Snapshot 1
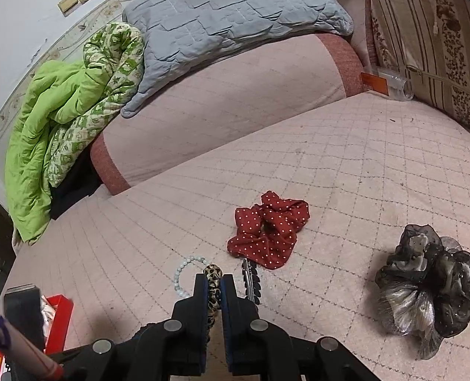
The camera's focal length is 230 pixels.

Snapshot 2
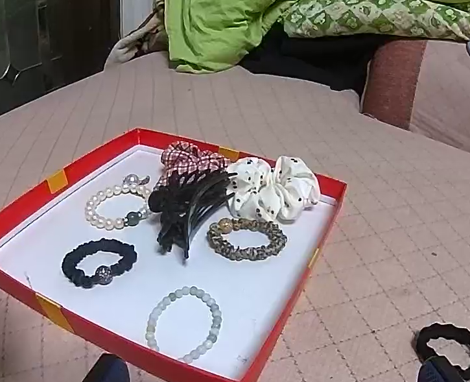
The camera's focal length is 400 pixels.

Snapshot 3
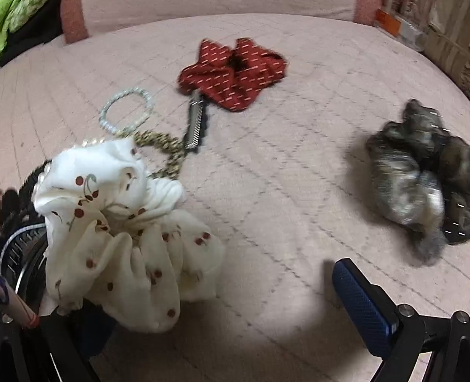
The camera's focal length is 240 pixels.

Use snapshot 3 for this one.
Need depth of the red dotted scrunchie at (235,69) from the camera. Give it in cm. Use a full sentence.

The camera sees the red dotted scrunchie at (235,69) at a depth of 18.1 cm.

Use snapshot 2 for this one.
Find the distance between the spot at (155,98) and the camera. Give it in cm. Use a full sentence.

The z-distance from the camera to the spot at (155,98) is 66.9 cm.

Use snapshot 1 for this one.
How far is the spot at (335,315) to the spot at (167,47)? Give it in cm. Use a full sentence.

The spot at (167,47) lies at a distance from the spot at (335,315) of about 58.0 cm.

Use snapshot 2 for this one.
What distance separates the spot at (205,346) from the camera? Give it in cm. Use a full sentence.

As far as I can tell, the spot at (205,346) is 24.1 cm from the camera.

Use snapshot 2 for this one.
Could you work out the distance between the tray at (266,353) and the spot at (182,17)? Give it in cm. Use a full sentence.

The Euclidean distance from the tray at (266,353) to the spot at (182,17) measures 74.6 cm.

